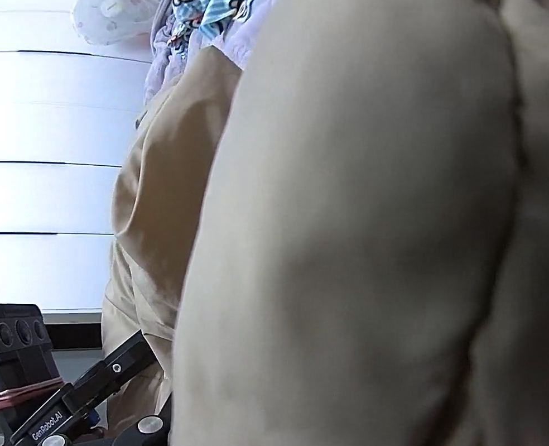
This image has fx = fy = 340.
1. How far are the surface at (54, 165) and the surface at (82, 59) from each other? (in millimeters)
roughly 743 mm
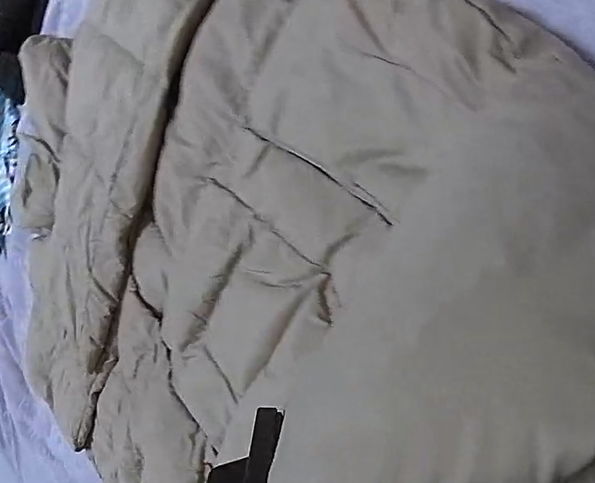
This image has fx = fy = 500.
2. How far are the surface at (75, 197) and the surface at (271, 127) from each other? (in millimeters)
roughly 233 mm
